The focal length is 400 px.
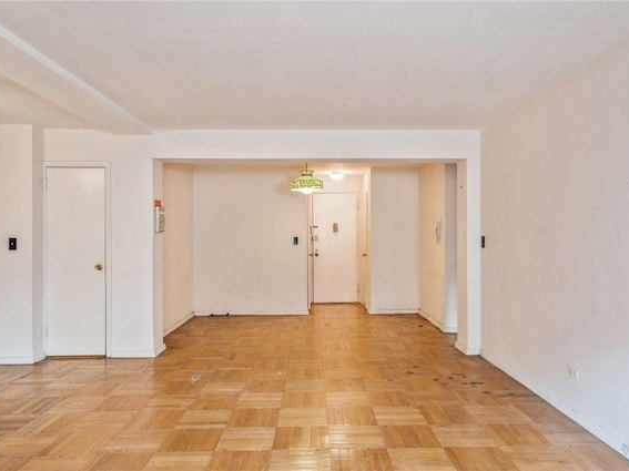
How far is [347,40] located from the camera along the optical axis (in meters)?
2.34

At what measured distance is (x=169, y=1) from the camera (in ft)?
6.52

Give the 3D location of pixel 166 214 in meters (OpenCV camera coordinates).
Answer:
(-1.97, -0.28, 5.44)

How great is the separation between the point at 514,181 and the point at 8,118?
4867 millimetres

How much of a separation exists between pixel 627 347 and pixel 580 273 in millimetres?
581

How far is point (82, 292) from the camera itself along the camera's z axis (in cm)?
447

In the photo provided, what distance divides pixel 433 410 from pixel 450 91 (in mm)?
2478

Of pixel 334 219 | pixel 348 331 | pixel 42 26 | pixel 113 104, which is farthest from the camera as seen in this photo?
pixel 334 219

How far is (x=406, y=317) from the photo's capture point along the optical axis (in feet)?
20.5

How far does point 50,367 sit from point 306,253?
12.1 feet

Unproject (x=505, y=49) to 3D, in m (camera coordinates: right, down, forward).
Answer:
(1.17, -1.14, 2.43)

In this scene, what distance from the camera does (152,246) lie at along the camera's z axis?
445cm

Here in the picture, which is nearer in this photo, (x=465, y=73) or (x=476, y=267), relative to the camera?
(x=465, y=73)

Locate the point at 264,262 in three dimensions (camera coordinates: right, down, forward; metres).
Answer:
(-0.81, 0.44, 6.61)

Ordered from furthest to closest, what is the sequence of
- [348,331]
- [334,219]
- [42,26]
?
[334,219]
[348,331]
[42,26]

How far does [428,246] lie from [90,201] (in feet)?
14.8

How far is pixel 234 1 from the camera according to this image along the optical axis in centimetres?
197

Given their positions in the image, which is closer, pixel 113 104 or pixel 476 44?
pixel 476 44

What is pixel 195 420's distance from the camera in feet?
9.55

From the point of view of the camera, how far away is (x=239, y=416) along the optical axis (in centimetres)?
297

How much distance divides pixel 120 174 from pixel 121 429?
8.87 feet

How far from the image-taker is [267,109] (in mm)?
3628

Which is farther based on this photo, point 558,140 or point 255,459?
point 558,140
